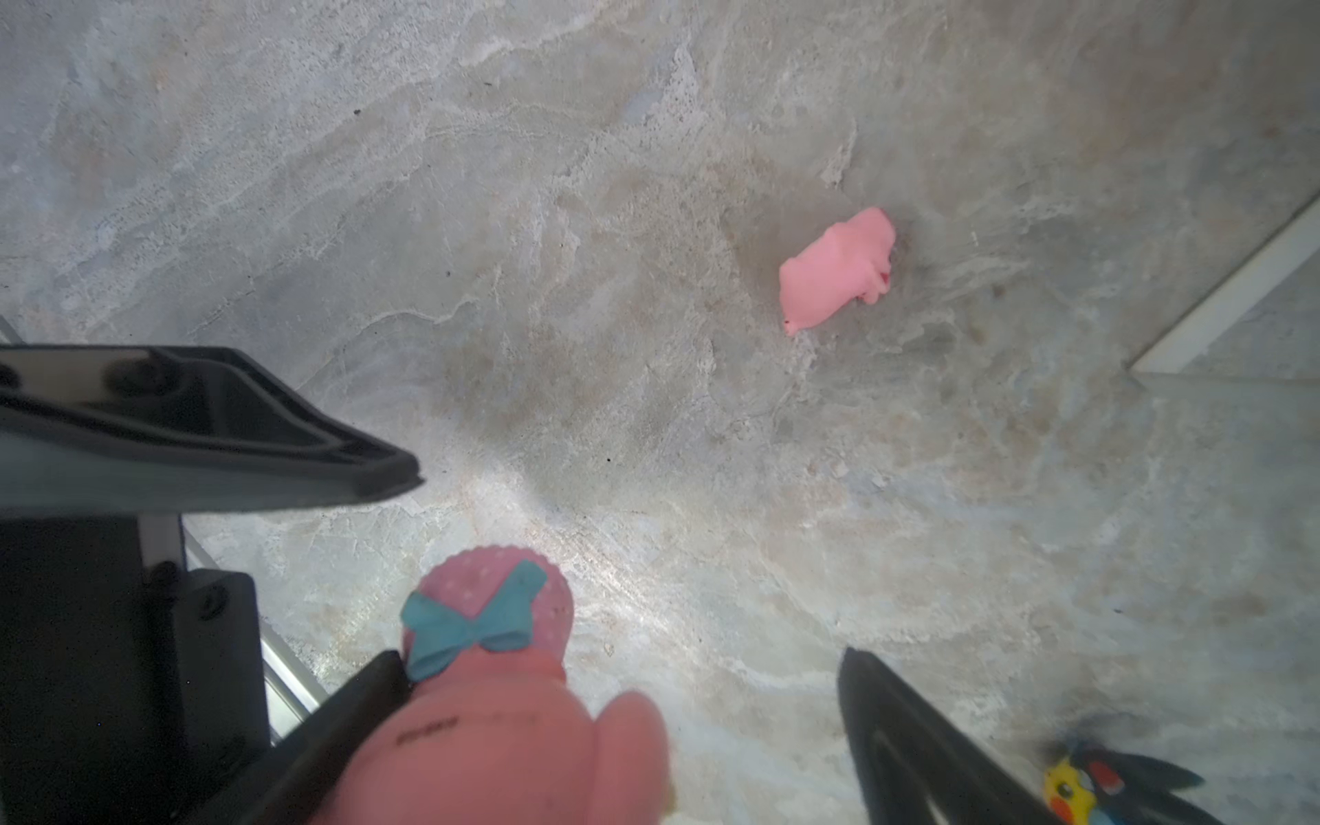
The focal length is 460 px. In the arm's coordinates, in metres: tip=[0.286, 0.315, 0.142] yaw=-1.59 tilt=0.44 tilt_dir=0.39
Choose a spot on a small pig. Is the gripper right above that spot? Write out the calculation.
Small pig: pixel (838, 269)
Where the gripper would land: (633, 676)
Gap right in the picture ≈ 0.059 m
Gap up in the picture ≈ 0.096 m
Picture right, in the arm's axes = (cos(yaw), sin(yaw)) = (cos(-1.59), sin(-1.59)) = (-0.019, -1.000)
Picture up, in the arm's axes = (-sin(yaw), cos(yaw)) = (1.000, -0.019)
Move = gap right * picture right + gap up * picture up = 0.059 * (-0.019, -1.000) + 0.096 * (1.000, -0.019) = (0.095, -0.061) m
Target = tip + move = (0.286, 0.315) + (0.095, -0.061) = (0.381, 0.254) m
Distance to move = sqrt(0.095^2 + (-0.061)^2) = 0.113 m
Lined up (within 0.02 m)? 0.113 >= 0.02, so no
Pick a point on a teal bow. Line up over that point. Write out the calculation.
Teal bow: pixel (509, 622)
Where the gripper would land: (633, 676)
Gap right in the picture ≈ -0.021 m
Gap up in the picture ≈ 0.015 m
Picture right, in the arm's axes = (cos(yaw), sin(yaw)) = (cos(-1.59), sin(-1.59)) = (-0.019, -1.000)
Picture up, in the arm's axes = (-sin(yaw), cos(yaw)) = (1.000, -0.019)
Move = gap right * picture right + gap up * picture up = -0.021 * (-0.019, -1.000) + 0.015 * (1.000, -0.019) = (0.015, 0.021) m
Target = tip + move = (0.286, 0.315) + (0.015, 0.021) = (0.301, 0.336) m
Distance to move = sqrt(0.015^2 + 0.021^2) = 0.026 m
Lined up to begin with (within 0.02 m)? 0.026 >= 0.02, so no
